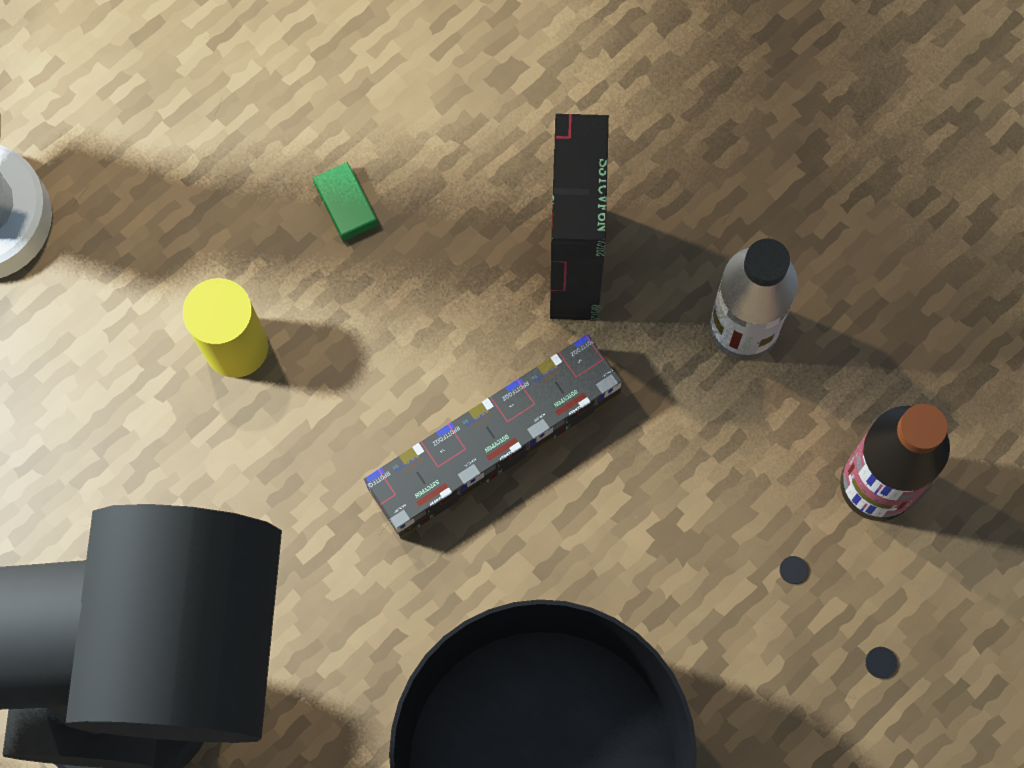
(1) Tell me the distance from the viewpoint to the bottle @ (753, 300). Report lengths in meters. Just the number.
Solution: 1.30
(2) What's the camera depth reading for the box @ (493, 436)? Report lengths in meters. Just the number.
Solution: 1.36
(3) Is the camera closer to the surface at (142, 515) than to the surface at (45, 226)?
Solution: Yes.
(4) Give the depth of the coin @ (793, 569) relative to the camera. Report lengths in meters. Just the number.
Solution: 1.37
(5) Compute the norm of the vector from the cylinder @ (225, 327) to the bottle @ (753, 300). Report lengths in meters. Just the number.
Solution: 0.37
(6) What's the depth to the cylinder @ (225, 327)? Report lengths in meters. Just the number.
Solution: 1.34
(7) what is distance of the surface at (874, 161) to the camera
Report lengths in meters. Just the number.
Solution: 1.46
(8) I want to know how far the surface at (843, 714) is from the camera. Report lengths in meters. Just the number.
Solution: 1.34
